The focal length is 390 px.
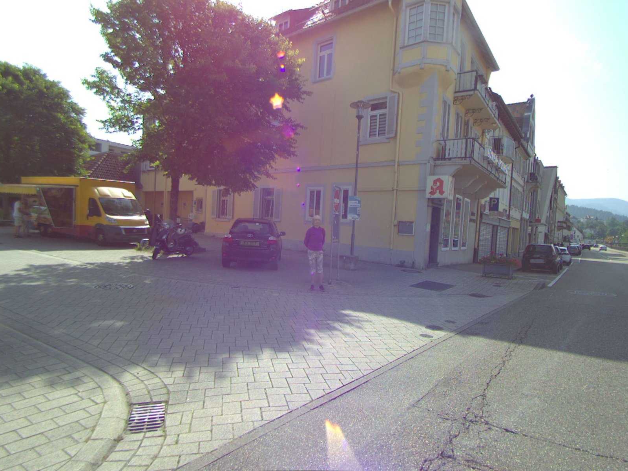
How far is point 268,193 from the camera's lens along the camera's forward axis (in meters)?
20.8

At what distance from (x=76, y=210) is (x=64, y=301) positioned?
1147 centimetres

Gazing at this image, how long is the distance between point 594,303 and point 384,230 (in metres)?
8.11

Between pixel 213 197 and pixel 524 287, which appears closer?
pixel 524 287

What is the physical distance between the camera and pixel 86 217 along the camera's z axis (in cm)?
1620

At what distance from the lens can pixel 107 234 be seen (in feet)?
51.0

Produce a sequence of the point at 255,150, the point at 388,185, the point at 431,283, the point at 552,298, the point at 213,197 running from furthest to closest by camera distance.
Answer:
1. the point at 213,197
2. the point at 388,185
3. the point at 255,150
4. the point at 431,283
5. the point at 552,298

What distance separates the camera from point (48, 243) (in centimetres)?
1491

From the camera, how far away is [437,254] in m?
16.9

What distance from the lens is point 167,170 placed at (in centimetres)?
1340

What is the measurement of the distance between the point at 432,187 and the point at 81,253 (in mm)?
12382

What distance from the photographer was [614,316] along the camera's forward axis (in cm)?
745

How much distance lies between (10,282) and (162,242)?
208 inches

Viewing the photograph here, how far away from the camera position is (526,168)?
42.0 meters

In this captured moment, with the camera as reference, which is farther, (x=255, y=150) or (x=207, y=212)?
(x=207, y=212)

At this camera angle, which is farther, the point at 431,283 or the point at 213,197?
the point at 213,197

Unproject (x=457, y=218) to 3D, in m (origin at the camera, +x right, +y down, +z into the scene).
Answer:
(7.02, -0.78, 19.05)

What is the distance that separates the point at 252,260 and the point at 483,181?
13.5 m

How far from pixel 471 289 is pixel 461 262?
803 cm

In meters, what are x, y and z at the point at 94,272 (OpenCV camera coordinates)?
(-5.44, 0.88, 9.48)

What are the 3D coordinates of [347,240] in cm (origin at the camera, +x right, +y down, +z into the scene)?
(149, 22, 1729)

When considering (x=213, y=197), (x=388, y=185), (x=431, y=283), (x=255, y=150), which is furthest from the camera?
(x=213, y=197)

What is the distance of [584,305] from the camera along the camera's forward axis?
338 inches
